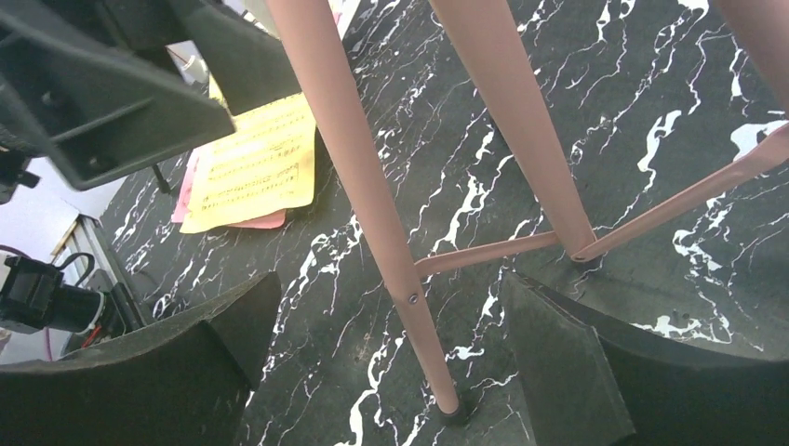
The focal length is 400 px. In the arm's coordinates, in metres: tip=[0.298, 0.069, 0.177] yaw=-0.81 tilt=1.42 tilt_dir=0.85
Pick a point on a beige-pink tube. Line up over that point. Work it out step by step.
Beige-pink tube: at (321, 90)
Spot straight below the gripper: (395, 282)
Error right in the picture ≈ 0.021 m (measured parallel to the ground, though from here the point appears left of the landing spot)
Error up in the picture ≈ 0.021 m
Picture right, in the arm's axes = (cos(yaw), sin(yaw)) = (cos(-0.81), sin(-0.81)) = (0.689, -0.724)
Picture up, in the arm's axes = (-sin(yaw), cos(yaw)) = (0.724, 0.689)
Move = error right × picture right + error up × picture up = 0.021 × (0.689, -0.724) + 0.021 × (0.724, 0.689) = (0.030, -0.001) m
Target = tip + move = (0.298, 0.069) + (0.030, -0.001) = (0.328, 0.068) m
Length of the move = √(0.030² + (-0.001)²) = 0.030 m
Already lined up (within 0.02 m)? 0.030 ≥ 0.02, so no
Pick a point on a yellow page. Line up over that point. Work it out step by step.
Yellow page: at (256, 166)
Spot straight below the gripper: (395, 282)
Error right in the picture ≈ -0.269 m
Error up in the picture ≈ 0.254 m
Picture right, in the arm's axes = (cos(yaw), sin(yaw)) = (cos(-0.81), sin(-0.81)) = (0.689, -0.724)
Picture up, in the arm's axes = (-sin(yaw), cos(yaw)) = (0.724, 0.689)
Move = error right × picture right + error up × picture up = -0.269 × (0.689, -0.724) + 0.254 × (0.724, 0.689) = (-0.001, 0.370) m
Target = tip + move = (0.298, 0.069) + (-0.001, 0.370) = (0.297, 0.439) m
Length of the move = √((-0.001)² + 0.370²) = 0.370 m
Already lined up (within 0.02 m)? 0.370 ≥ 0.02, so no
